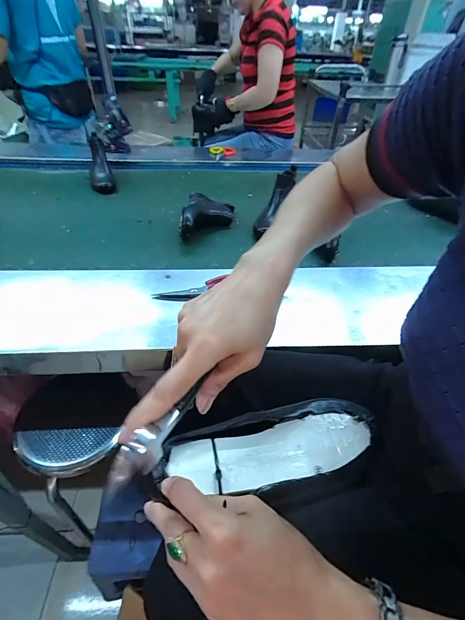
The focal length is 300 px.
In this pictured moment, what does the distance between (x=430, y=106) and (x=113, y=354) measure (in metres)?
0.49

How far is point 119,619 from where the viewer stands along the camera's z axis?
0.62m

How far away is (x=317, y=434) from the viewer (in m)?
0.29

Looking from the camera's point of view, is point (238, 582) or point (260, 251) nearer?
point (238, 582)

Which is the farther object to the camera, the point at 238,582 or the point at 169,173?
the point at 169,173

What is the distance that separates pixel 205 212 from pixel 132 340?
1.438 ft

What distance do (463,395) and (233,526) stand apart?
17.5 cm

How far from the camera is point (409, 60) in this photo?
1823 millimetres

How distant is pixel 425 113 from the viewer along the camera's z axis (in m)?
0.21

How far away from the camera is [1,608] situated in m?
0.81

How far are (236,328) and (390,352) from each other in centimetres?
39.0

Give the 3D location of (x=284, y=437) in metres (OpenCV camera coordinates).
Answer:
(0.049, 0.120, 0.284)

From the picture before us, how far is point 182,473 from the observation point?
10.24 inches

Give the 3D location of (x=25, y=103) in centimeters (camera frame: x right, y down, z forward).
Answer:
(-99.4, -99.4, 145.6)

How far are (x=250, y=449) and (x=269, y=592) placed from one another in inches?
4.15

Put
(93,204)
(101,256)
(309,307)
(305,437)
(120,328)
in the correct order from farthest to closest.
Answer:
(93,204) → (101,256) → (309,307) → (120,328) → (305,437)

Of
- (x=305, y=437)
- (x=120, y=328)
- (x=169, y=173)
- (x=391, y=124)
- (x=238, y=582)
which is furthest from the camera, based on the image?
(x=169, y=173)

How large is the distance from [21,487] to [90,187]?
3.341 feet

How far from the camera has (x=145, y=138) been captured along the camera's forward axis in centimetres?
180.9

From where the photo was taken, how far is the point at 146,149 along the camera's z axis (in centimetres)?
126.8

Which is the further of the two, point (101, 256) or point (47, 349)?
point (101, 256)

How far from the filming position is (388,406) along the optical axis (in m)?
0.41

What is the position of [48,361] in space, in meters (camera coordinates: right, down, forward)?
(-0.308, 0.087, 0.507)
